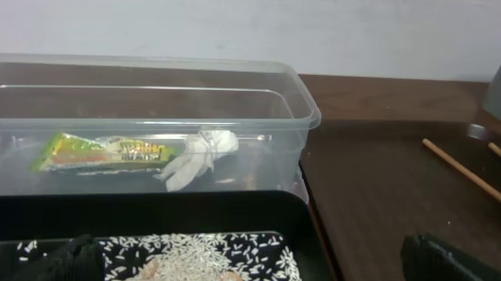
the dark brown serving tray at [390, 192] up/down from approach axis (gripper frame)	down 14.7 centimetres
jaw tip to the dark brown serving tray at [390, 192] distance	30.6 centimetres
